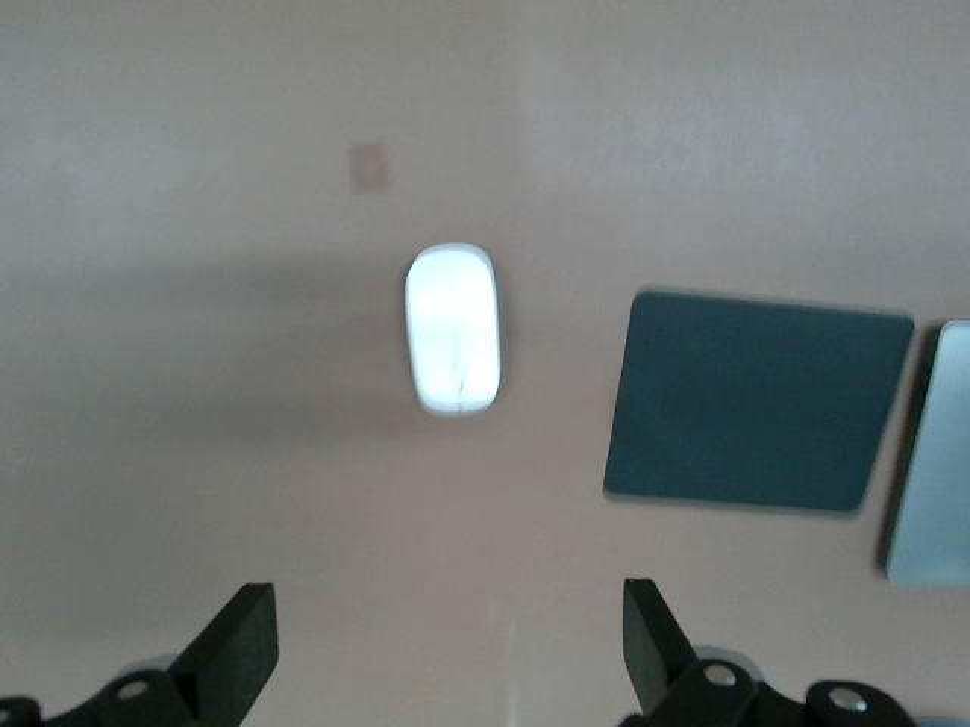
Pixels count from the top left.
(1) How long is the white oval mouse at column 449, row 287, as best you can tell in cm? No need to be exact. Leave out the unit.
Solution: 12
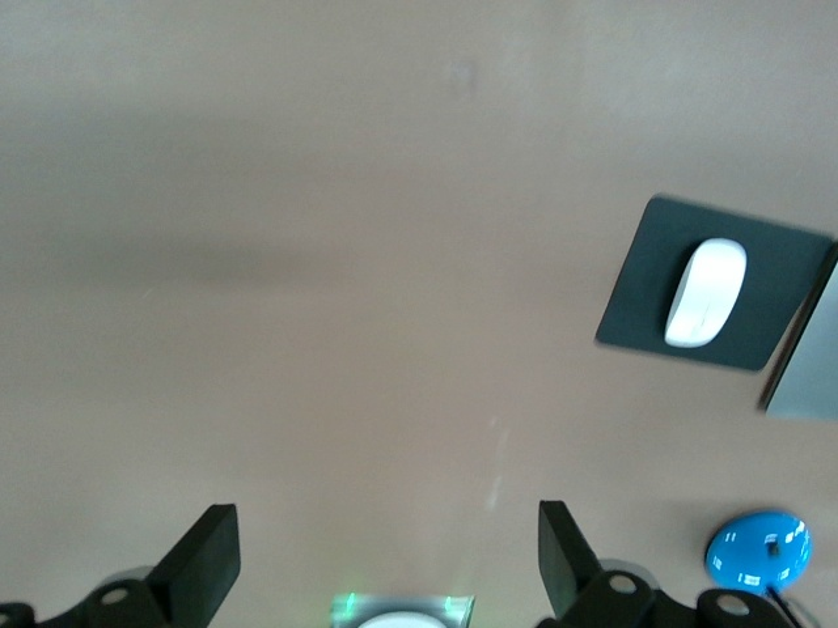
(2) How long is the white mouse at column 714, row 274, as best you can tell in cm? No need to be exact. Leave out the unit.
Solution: 11
